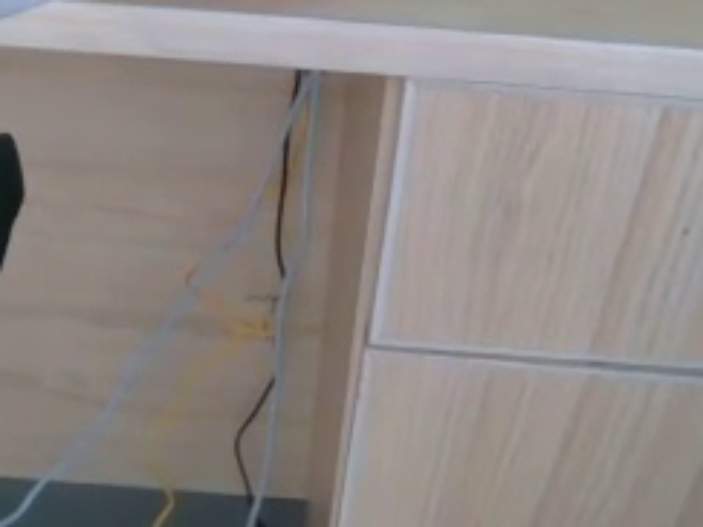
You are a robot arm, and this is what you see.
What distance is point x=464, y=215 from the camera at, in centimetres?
40.6cm
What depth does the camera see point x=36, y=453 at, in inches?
50.7in
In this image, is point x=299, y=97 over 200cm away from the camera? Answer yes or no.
no
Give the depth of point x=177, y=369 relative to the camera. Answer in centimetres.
117.2cm
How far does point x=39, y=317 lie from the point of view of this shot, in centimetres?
112.1cm
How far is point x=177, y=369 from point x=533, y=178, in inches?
33.5in
